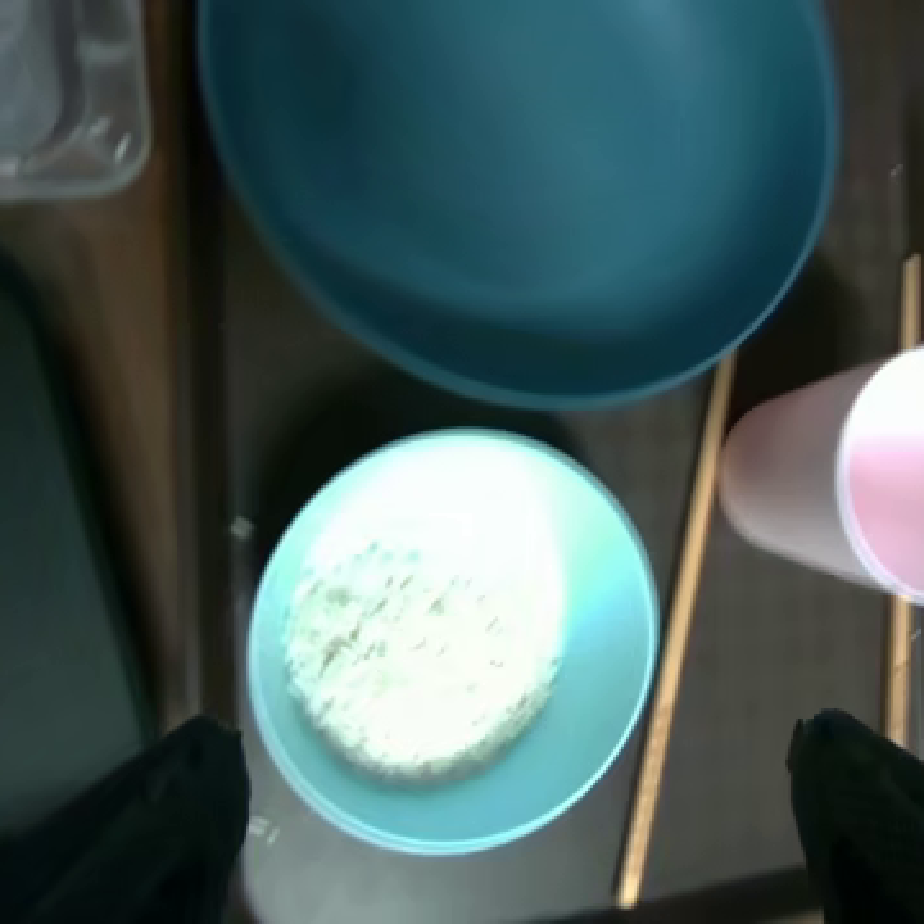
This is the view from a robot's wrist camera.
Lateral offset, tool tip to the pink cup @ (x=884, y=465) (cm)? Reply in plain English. With respect to the gripper tips, the lateral displacement of the pink cup @ (x=884, y=465) is 13.4 cm to the right.
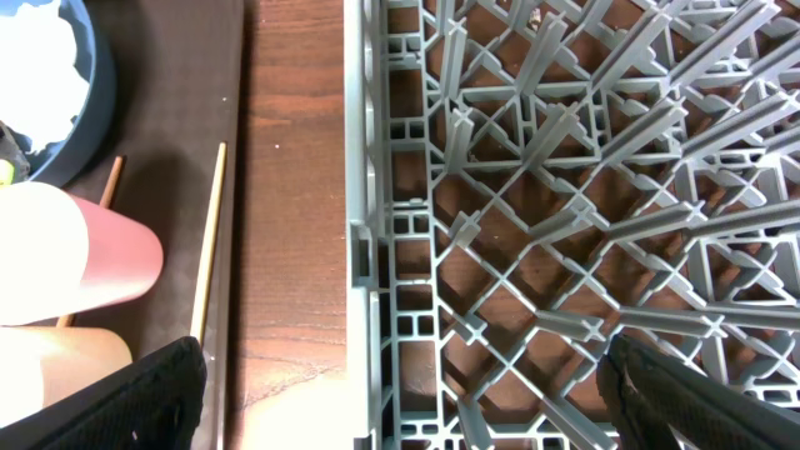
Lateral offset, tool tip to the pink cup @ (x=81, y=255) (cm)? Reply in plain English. With respect to the gripper tips, the lateral displacement of the pink cup @ (x=81, y=255) is 16.6 cm to the left.
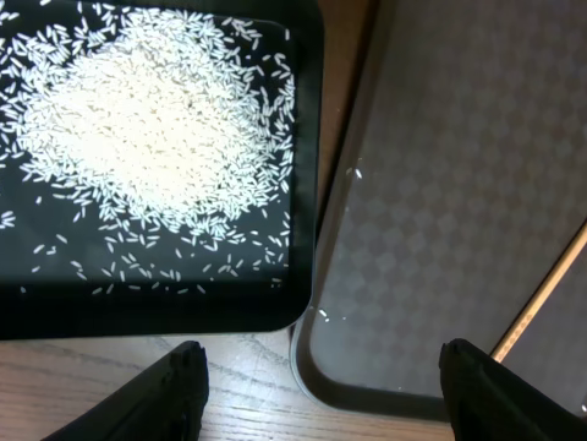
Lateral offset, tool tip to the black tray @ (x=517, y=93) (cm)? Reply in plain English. With respect to the gripper tips, the lateral displacement of the black tray @ (x=517, y=93) is 13.3 cm to the right.
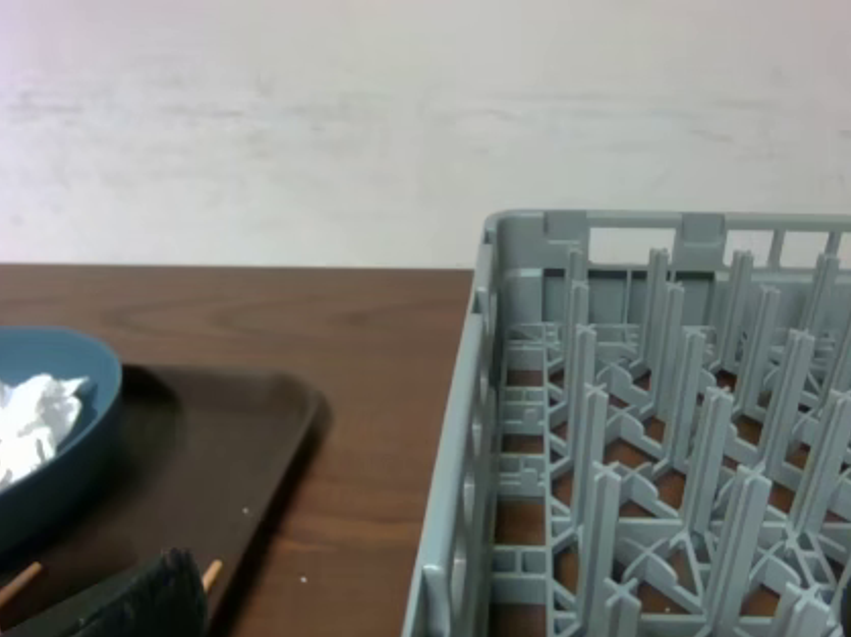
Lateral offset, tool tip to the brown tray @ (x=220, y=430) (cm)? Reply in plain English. With respect to the gripper tips, the lateral displacement of the brown tray @ (x=220, y=430) is 18.0 cm to the left.
